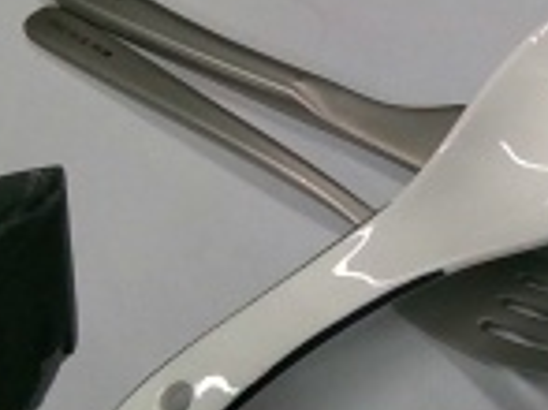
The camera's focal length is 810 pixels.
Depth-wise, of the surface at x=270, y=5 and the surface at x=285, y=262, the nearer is the surface at x=285, y=262.
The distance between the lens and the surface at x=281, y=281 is 6 in.
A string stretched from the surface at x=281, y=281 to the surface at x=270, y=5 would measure 4 in.
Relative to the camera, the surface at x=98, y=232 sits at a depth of 7 in.
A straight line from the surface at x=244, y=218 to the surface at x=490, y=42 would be 3 in long.
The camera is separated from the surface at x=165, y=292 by 7 in.
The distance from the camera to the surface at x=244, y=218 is 7 in.
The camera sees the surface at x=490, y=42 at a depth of 7 in.
